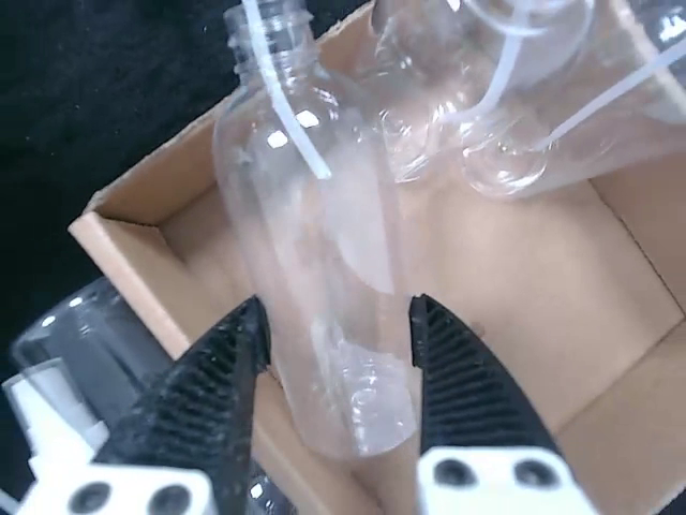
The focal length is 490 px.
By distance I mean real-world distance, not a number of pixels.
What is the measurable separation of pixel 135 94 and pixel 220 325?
3.93 inches

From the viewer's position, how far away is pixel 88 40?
0.557ft

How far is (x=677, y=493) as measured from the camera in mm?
135

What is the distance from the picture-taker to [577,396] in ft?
0.600

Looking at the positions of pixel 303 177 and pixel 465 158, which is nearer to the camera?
pixel 303 177

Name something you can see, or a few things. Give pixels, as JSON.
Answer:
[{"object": "clear bottle", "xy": [322, 247]}]

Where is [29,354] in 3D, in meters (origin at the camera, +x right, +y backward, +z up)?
(-0.101, -0.161, -0.034)

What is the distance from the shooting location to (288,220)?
4.58 inches

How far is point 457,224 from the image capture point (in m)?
0.180

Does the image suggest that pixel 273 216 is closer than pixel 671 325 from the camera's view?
Yes

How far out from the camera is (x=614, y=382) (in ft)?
0.603

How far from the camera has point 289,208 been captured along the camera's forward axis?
0.115 m

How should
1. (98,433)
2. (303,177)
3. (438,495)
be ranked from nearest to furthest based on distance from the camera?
(438,495), (303,177), (98,433)

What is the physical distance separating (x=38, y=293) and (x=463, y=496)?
0.153 m

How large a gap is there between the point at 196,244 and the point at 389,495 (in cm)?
11.3

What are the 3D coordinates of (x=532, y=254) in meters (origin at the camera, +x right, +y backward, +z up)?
(0.073, -0.182, -0.001)

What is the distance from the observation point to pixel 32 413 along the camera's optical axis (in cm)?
16.0

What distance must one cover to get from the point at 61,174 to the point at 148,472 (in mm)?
127
